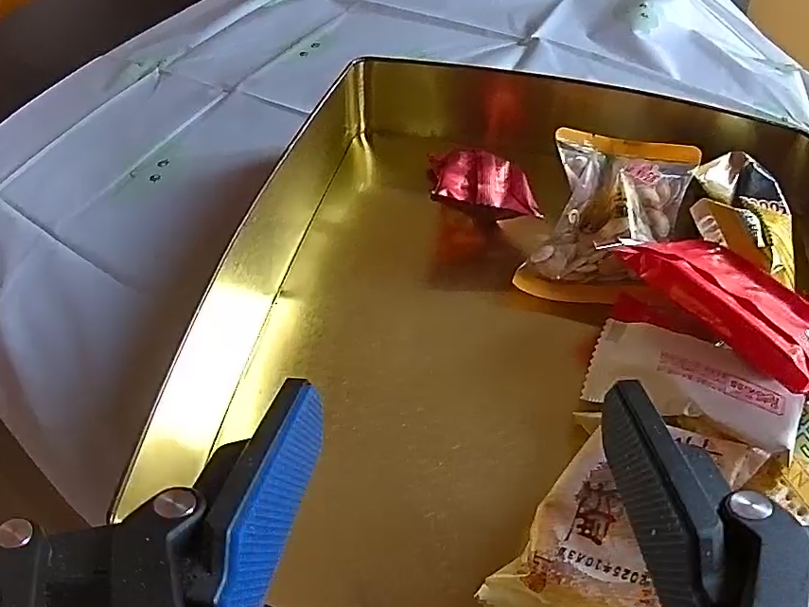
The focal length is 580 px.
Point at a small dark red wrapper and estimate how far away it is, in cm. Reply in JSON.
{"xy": [486, 185], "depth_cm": 28.0}
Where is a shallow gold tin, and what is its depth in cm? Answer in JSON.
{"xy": [445, 377], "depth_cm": 23.0}
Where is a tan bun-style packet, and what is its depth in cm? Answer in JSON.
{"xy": [581, 587], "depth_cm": 15.0}
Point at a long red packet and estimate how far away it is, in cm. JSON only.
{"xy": [792, 334], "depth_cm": 18.3}
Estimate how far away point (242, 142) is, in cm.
33.8
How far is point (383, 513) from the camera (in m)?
0.188
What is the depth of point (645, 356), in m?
0.201
